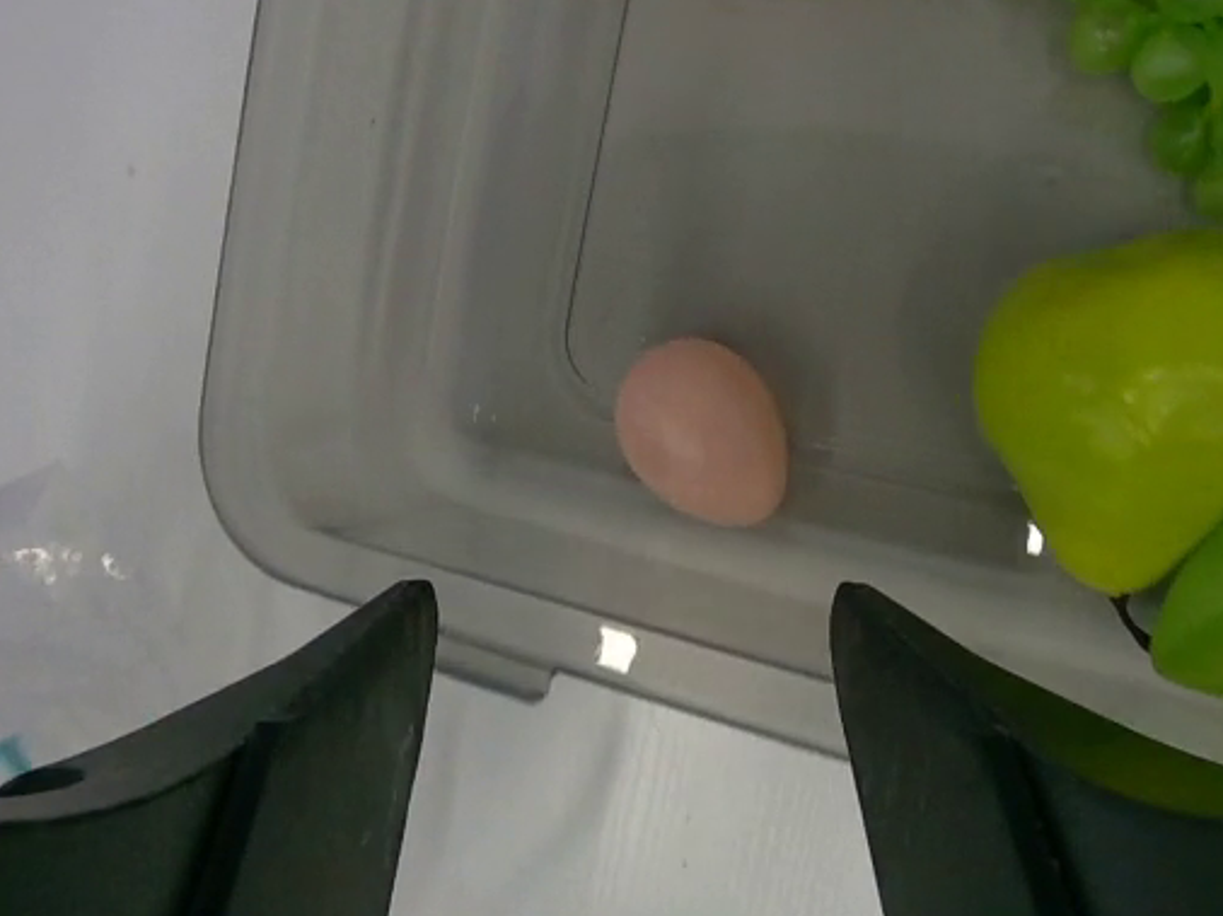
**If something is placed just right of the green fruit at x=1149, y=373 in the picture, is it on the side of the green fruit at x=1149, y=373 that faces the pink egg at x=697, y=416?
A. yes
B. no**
B. no

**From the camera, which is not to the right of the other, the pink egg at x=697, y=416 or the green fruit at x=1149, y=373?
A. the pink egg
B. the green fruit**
A. the pink egg

